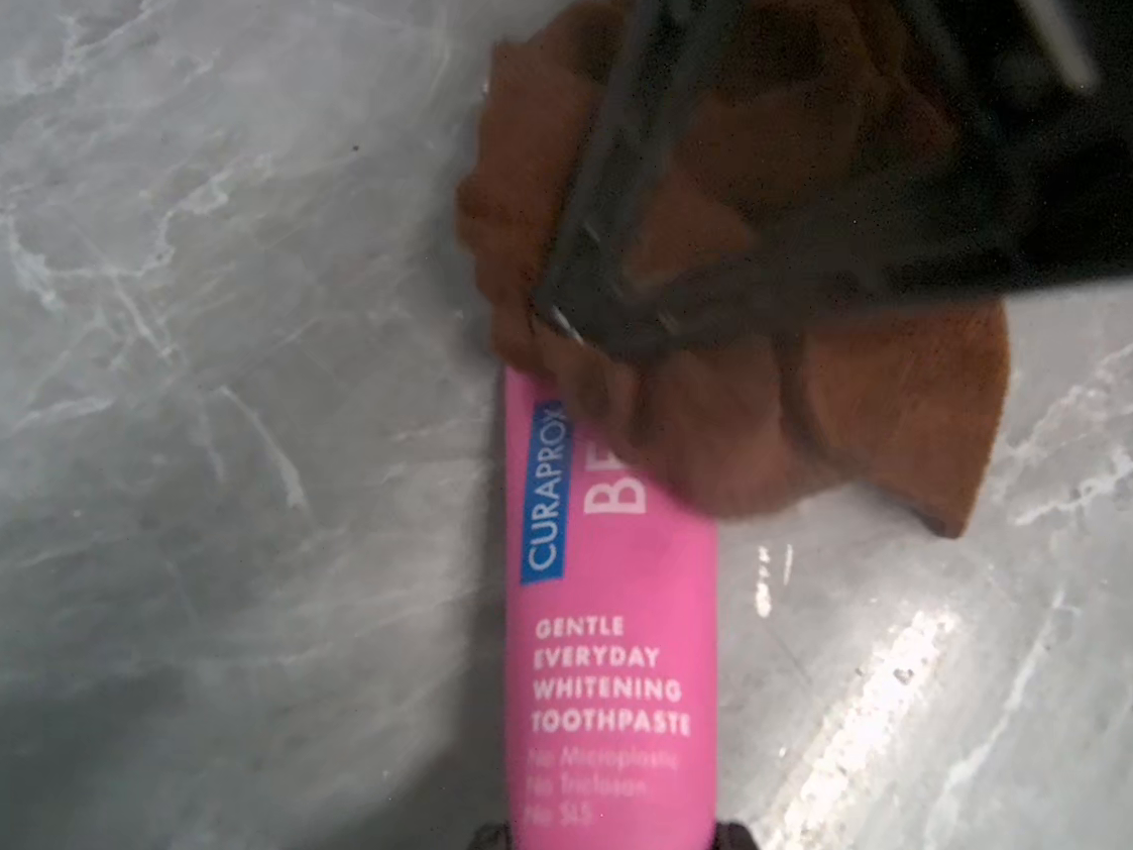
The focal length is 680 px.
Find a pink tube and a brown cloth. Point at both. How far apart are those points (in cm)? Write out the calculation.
Pink tube: at (611, 557), depth ≈ 10.1 cm
Brown cloth: at (874, 402), depth ≈ 11.8 cm
Offset across the image ≈ 5.1 cm
Depth offset = 11.8 − 10.1 = 1.7 cm
Straight-line distance = √(offset across the image² + depth offset²) = √(5.1² + 1.7²) = 5.4 cm
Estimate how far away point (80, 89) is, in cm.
14.0
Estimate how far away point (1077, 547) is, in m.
0.140
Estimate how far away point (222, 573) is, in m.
0.120
